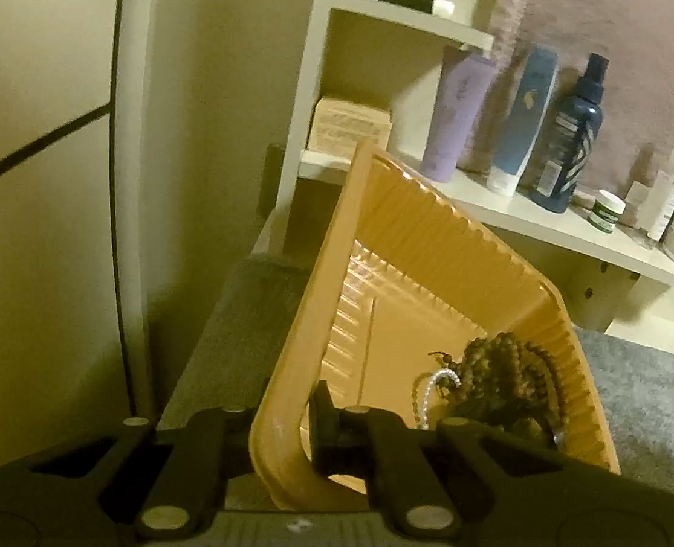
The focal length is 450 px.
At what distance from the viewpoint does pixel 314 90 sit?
0.316 meters

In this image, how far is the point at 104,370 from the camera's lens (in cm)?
46.9

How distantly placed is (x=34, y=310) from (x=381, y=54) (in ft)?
1.220

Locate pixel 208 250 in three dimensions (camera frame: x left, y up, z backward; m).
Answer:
(0.147, 0.027, -0.502)

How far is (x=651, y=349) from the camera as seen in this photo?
0.406m

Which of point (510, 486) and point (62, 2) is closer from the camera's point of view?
point (510, 486)

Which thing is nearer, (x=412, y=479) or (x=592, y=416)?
(x=412, y=479)

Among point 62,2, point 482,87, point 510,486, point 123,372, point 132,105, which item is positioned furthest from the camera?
point 123,372

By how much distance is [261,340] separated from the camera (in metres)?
0.299

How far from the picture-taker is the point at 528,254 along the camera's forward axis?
462mm

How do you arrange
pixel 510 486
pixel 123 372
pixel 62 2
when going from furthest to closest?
pixel 123 372 > pixel 62 2 > pixel 510 486

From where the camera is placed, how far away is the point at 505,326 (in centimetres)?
36.2

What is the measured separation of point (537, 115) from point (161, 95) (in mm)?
351

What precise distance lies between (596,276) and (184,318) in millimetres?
496

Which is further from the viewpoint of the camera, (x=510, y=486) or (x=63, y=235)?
(x=63, y=235)

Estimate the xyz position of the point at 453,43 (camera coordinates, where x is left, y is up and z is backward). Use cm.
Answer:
(-10.6, 20.3, -35.0)

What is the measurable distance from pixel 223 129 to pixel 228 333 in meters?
0.229

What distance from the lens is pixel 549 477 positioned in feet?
0.221

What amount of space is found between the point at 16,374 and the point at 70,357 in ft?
0.305

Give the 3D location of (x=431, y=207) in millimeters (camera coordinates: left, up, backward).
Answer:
(-68, 48, -317)

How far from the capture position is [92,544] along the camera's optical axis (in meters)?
0.047

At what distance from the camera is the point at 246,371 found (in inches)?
10.80

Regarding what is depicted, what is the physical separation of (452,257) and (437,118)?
0.370ft
